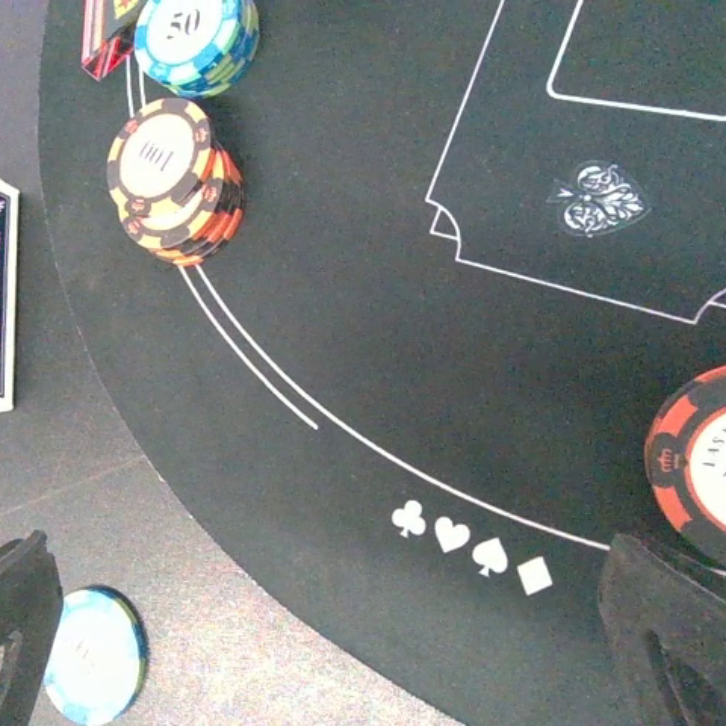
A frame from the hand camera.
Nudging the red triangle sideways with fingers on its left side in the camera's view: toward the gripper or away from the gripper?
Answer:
toward the gripper
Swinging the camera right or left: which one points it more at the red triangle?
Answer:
left
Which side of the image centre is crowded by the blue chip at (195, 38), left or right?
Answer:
left
